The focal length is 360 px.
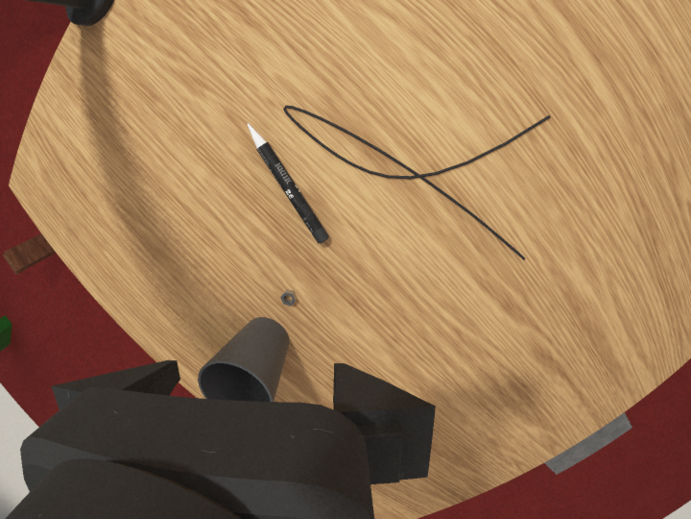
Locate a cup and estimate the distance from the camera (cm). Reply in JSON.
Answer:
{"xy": [250, 355], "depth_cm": 35.3}

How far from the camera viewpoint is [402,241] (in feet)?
1.23

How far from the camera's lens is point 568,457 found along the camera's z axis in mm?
1294

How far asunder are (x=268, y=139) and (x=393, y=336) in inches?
10.40

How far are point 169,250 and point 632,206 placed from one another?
1.852ft

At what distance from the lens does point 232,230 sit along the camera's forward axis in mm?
398

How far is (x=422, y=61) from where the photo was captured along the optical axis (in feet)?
0.99

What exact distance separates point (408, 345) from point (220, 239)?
0.26 metres

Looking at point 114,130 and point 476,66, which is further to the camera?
point 114,130

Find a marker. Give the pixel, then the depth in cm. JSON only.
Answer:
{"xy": [289, 187], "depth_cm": 35.6}

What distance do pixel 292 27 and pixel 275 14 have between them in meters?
0.02

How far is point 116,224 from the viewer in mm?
422

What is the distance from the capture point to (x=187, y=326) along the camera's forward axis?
0.47 m

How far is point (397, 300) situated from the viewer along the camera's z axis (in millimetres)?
400

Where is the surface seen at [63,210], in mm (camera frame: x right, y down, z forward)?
(-433, -75, 431)

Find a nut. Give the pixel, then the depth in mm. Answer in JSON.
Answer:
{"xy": [286, 300], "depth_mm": 417}

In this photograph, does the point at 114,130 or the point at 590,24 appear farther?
the point at 114,130

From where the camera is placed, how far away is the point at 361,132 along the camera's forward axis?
13.29 inches

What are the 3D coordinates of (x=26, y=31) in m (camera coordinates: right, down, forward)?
(-1.839, -1.313, 1.175)

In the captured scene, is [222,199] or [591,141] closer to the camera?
[591,141]
